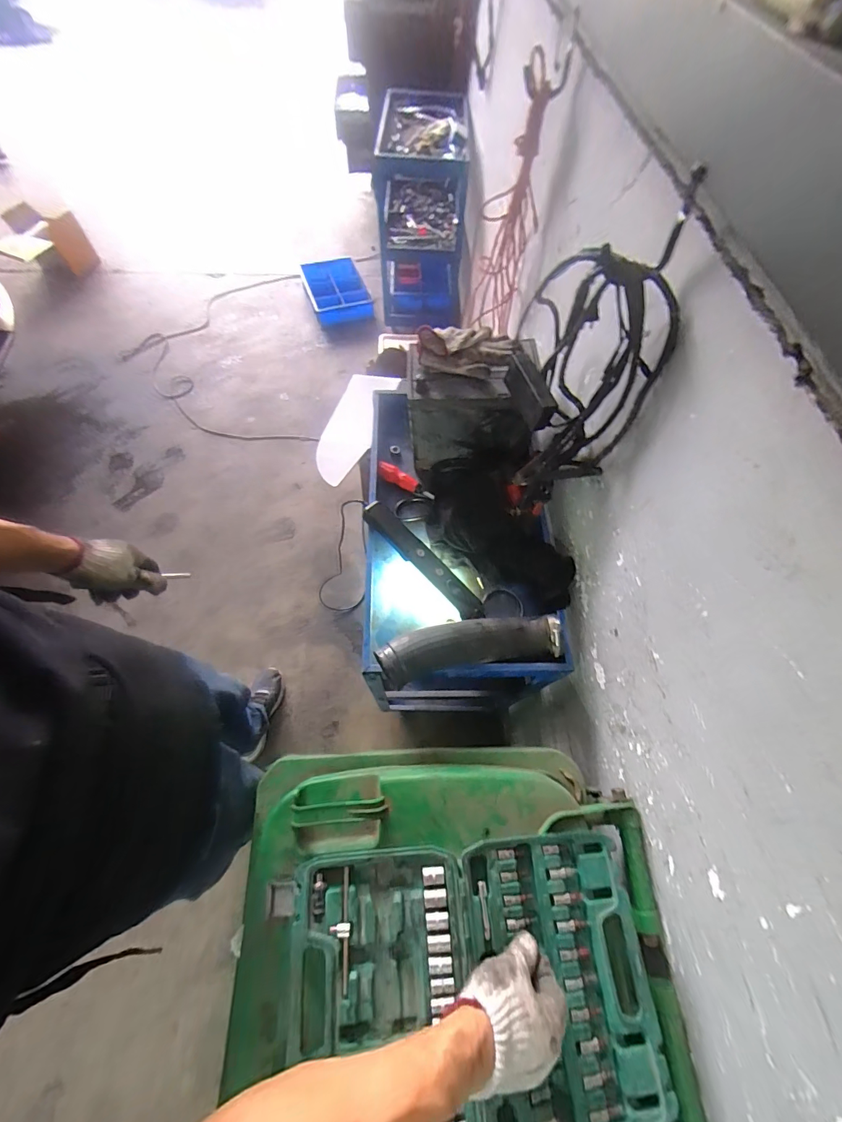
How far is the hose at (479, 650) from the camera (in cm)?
66.2
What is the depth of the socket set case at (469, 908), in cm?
45.2
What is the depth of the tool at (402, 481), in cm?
88.1
